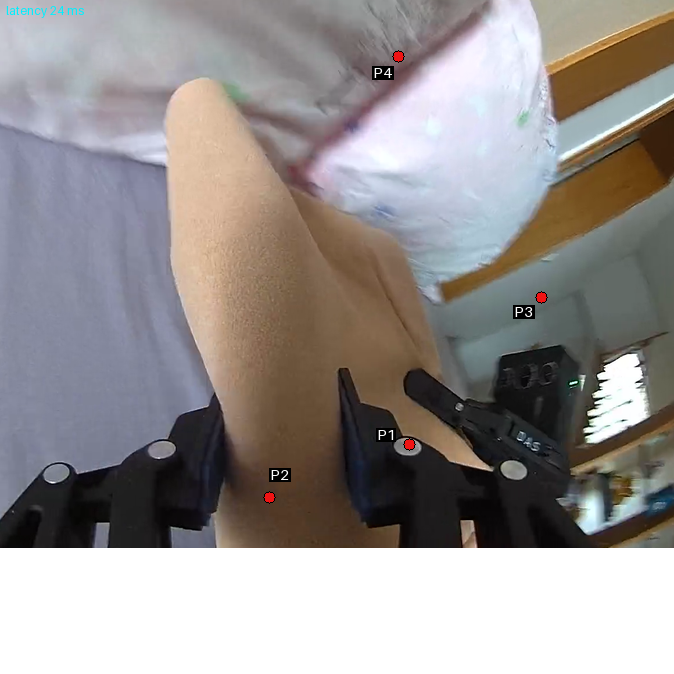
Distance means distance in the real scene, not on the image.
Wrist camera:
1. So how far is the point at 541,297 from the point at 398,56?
4.058 m
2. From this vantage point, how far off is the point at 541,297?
3.576 m
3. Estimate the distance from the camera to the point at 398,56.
0.242 m
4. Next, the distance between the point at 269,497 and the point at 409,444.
0.043 m
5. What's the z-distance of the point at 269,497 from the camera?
0.086 m
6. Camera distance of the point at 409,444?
0.081 m
